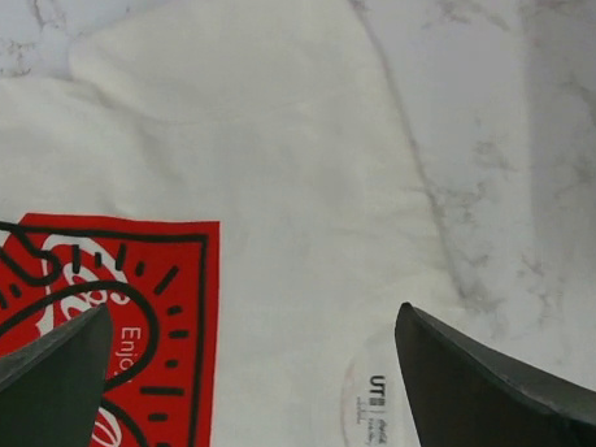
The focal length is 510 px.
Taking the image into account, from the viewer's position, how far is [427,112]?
38.8 centimetres

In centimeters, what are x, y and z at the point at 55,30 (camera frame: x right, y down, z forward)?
(-20.2, -16.1, 41.4)

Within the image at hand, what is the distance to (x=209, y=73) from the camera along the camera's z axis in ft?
1.32

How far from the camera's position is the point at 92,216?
0.39 metres

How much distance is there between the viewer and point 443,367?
0.11 m

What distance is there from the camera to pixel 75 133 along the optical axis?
1.316ft

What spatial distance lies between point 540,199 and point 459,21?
0.15 meters

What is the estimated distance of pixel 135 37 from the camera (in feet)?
1.34

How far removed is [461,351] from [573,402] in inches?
1.12

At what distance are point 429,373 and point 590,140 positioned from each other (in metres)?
0.33

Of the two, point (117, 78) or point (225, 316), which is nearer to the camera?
point (225, 316)

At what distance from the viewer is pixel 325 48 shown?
39.9 centimetres

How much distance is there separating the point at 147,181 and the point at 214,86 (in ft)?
0.30

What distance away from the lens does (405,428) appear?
1.171ft

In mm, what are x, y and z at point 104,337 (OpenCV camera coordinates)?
(-55, 32, 140)

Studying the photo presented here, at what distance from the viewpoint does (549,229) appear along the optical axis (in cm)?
37.2

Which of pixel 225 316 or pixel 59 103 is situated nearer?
pixel 225 316

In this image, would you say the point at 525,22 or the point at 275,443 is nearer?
the point at 275,443

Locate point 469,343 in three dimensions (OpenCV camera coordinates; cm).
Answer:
(3.8, 2.7, 11.6)

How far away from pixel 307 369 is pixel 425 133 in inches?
7.65

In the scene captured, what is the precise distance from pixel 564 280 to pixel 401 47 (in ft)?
0.68
